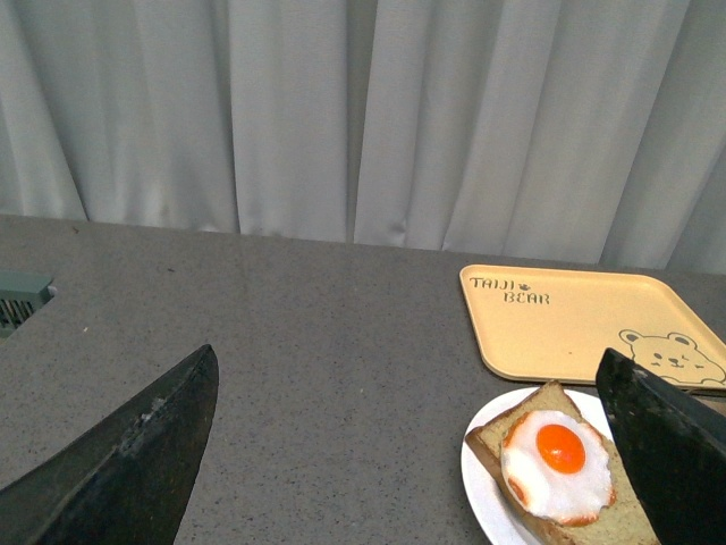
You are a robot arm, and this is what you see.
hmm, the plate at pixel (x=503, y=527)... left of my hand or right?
right
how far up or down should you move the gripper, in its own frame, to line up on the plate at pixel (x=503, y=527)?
26.3 centimeters down
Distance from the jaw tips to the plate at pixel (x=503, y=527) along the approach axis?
12.0 centimeters
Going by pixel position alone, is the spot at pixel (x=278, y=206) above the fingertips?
yes
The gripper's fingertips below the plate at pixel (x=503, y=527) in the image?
no
